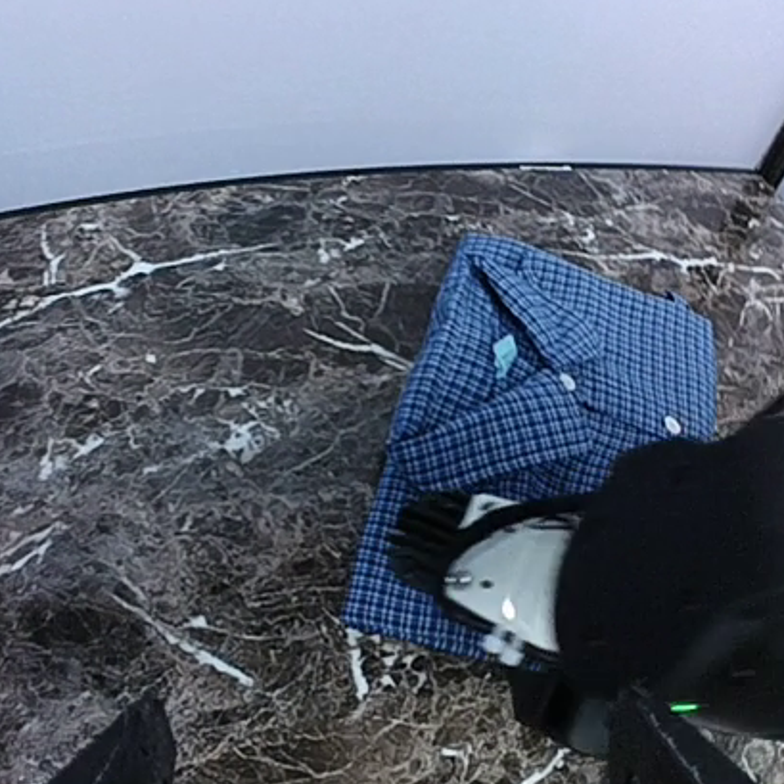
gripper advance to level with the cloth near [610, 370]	12.2 inches
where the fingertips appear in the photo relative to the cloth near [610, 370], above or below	below
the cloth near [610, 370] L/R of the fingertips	right
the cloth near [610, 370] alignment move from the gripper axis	right: 5.7 inches, down: 2.8 inches
